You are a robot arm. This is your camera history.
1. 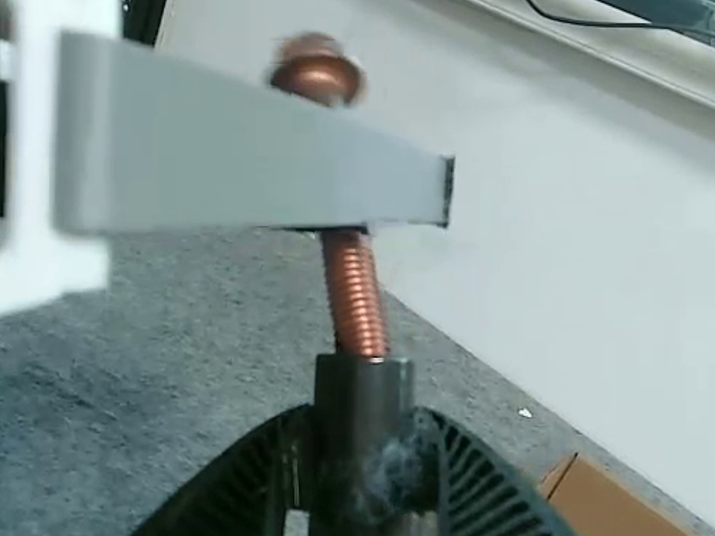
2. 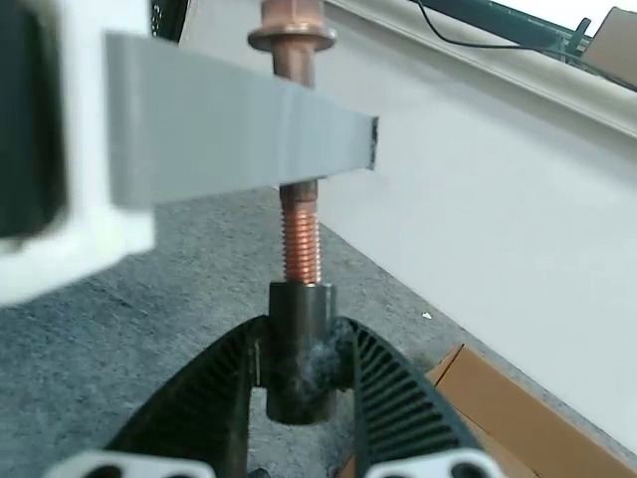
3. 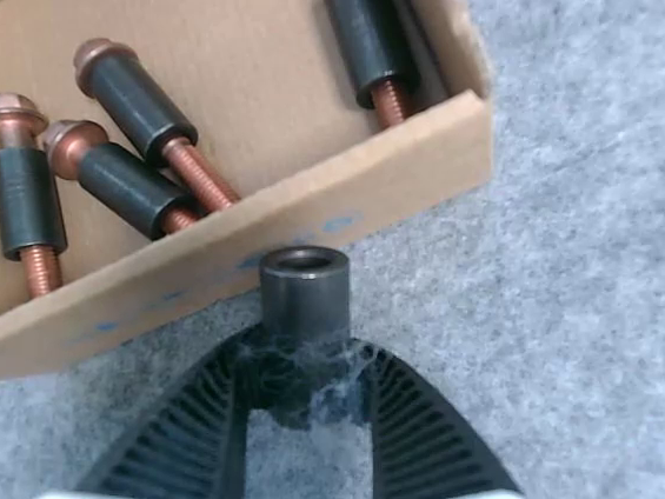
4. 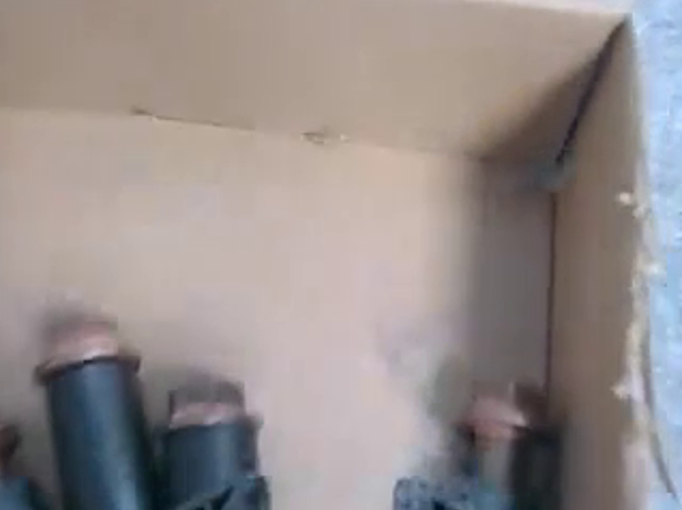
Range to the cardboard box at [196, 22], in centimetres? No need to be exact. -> 20cm.
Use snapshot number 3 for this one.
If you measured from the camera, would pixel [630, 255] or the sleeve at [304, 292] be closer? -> The sleeve at [304, 292].
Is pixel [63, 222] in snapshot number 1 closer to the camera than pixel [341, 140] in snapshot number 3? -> Yes.
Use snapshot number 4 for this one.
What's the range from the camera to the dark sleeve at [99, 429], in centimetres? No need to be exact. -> 18cm.
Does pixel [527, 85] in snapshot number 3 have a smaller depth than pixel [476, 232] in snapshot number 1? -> Yes.
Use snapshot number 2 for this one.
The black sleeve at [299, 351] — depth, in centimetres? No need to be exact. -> 11cm.
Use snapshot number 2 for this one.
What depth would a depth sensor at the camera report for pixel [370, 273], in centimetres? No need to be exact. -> 53cm.
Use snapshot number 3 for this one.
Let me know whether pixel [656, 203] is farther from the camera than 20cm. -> No.
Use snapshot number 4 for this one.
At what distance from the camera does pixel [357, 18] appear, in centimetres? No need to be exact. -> 20cm.
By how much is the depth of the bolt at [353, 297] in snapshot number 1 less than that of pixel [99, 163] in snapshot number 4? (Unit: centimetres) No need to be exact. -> 11cm.
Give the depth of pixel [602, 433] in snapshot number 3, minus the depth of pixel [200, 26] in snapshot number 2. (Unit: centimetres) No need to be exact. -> -55cm.
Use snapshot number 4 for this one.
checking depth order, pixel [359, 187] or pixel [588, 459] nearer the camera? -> Pixel [588, 459].
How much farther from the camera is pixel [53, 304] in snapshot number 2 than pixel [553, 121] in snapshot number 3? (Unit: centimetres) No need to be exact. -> 15cm.
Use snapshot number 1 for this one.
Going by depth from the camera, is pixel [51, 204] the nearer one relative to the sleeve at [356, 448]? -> Yes.
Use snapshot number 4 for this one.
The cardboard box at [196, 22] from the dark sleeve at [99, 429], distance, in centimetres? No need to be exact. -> 8cm.
